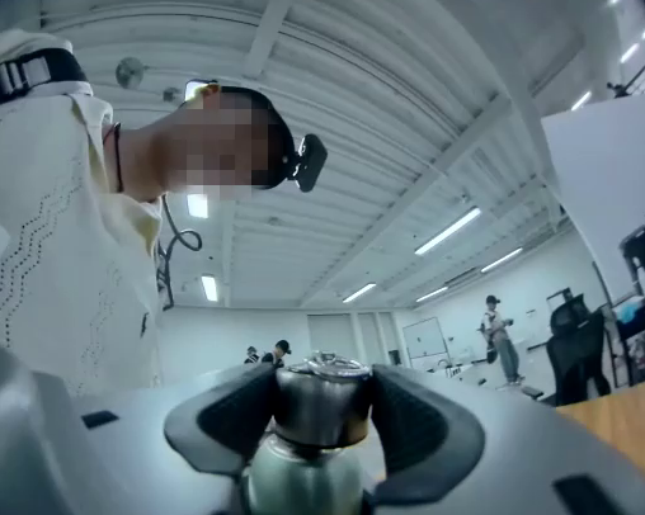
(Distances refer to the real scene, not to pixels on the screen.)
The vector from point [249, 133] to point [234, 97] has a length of seventy-nine millimetres.
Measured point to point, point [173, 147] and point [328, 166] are one thousand seven hundred sixty-four millimetres apart.
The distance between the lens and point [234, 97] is two hundred fifty-six millimetres.
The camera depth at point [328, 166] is one thousand eight hundred twenty-seven millimetres.
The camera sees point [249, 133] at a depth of two hundred seventy-three millimetres.
